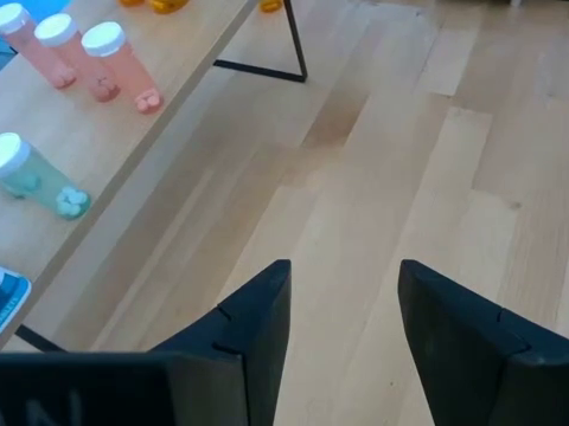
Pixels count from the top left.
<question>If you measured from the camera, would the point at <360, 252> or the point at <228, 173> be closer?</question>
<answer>the point at <360, 252></answer>
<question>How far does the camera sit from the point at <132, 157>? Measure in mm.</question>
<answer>about 287 millimetres</answer>
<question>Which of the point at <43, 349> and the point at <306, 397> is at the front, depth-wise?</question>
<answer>the point at <306, 397></answer>
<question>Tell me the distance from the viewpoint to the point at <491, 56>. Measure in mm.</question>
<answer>about 444 millimetres</answer>
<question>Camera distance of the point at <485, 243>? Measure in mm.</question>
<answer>about 340 millimetres</answer>
